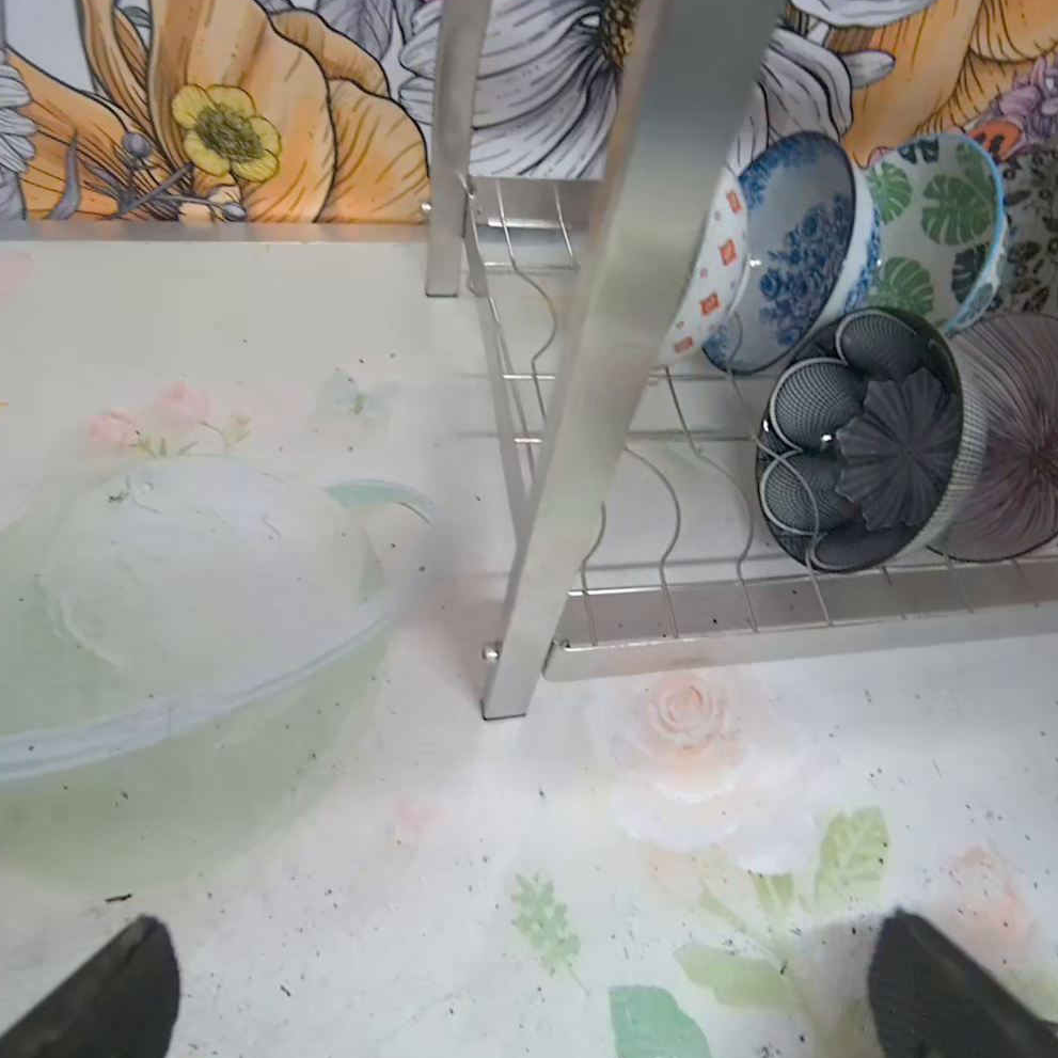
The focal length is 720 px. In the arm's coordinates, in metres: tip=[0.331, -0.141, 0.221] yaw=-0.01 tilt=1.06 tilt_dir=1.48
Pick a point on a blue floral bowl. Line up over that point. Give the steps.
Blue floral bowl: at (815, 246)
Where the gripper would land: (443, 1035)
Offset right in the picture ~ 0.190 m
Offset up in the picture ~ 0.357 m
Picture right, in the arm's axes = (cos(yaw), sin(yaw)) = (cos(-0.01), sin(-0.01)) = (1.000, -0.010)
Picture up, in the arm's axes = (-sin(yaw), cos(yaw)) = (0.010, 1.000)
Move = offset right * picture right + offset up * picture up = 0.190 * (1.000, -0.010) + 0.357 * (0.010, 1.000) = (0.194, 0.355) m
Goal = tip + move = (0.331, -0.141) + (0.194, 0.355) = (0.525, 0.214) m
Distance to move = sqrt(0.194**2 + 0.355**2) = 0.405 m
Lined up to begin with (within 0.02 m)? 0.405 >= 0.02, so no
